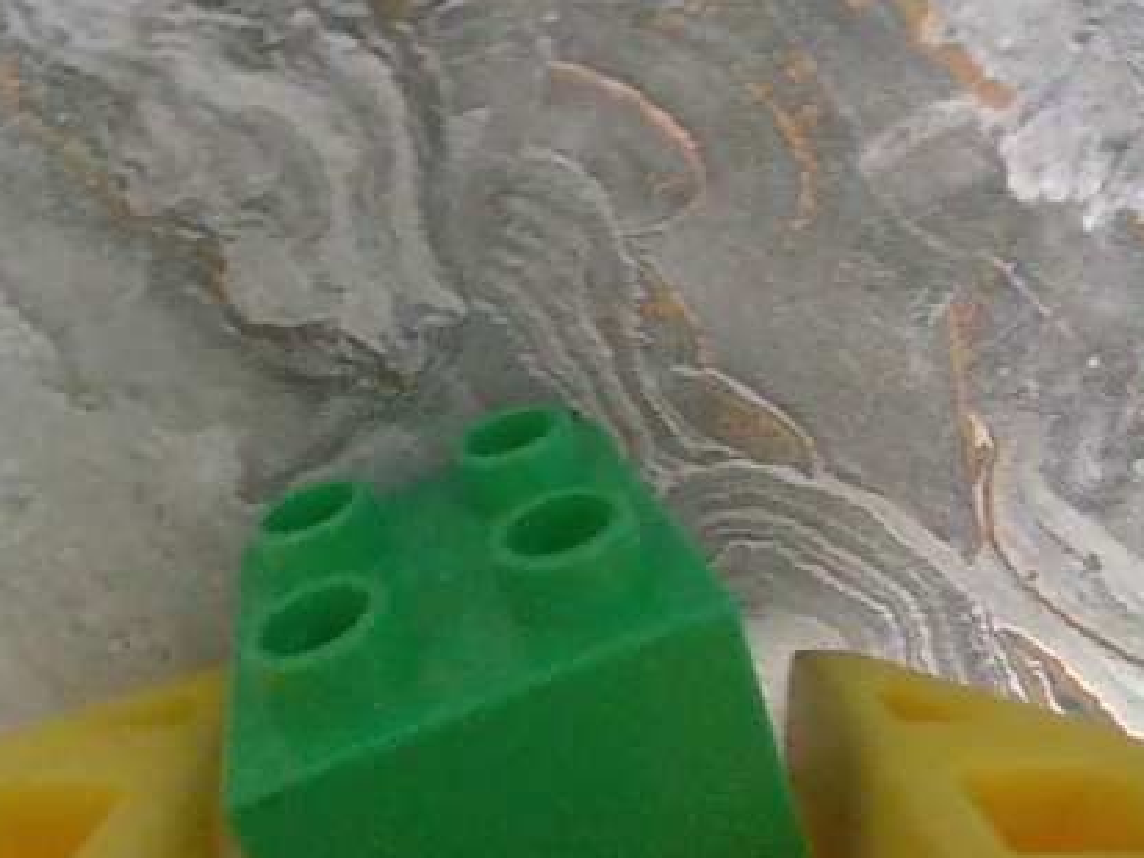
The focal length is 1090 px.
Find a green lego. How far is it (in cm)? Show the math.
Pixel: (502, 754)
Edges: (225, 811), (748, 666)
Size in pixels = sqrt((748 - 225)^2 + (811 - 666)^2) = 543 px
Physical size: about 3.2 cm
Distance from the camera = focal length * physical size / size in pixels = 1090 * 3.2 / 543 = 6.4 cm
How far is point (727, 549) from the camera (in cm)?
9.9
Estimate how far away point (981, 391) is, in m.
0.10
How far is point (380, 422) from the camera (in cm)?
8.9
